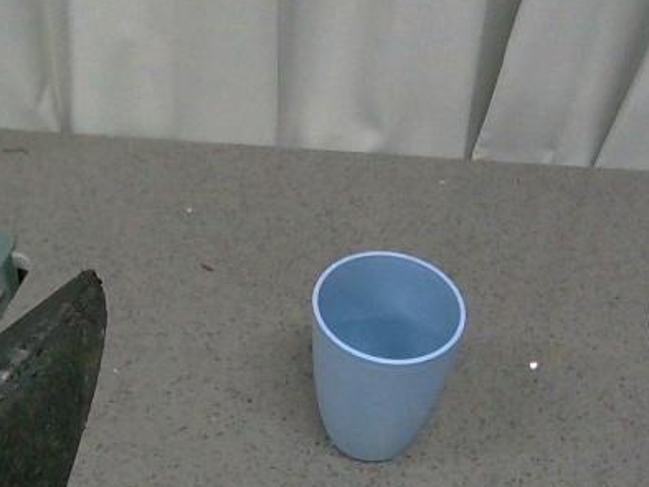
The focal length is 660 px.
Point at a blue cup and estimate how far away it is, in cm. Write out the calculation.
Location: (390, 312)
Endpoints: (388, 253), (388, 458)
Size in pixels = 458 - 253 = 205 px
Physical size: about 11.5 cm
Distance = focal length * physical size / size in pixels = 660 * 11.5 / 205 = 37.0 cm
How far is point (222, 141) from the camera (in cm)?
65.6
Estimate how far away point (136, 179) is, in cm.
60.3
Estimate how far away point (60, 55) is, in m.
0.620
